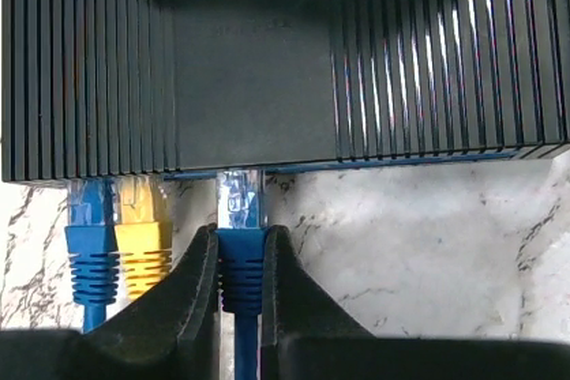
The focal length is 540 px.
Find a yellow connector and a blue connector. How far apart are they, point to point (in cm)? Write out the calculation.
Yellow connector: pixel (145, 232), depth ≈ 13.8 cm
Blue connector: pixel (90, 233), depth ≈ 14.1 cm
Offset across the image ≈ 1.5 cm
Depth offset = 14.1 - 13.8 = 0.3 cm
Total distance = √(offset across the image² + depth offset²) = √(1.5² + 0.3²) = 1.5 cm
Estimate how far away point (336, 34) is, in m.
0.122
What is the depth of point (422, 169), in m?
0.143
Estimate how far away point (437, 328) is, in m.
0.139
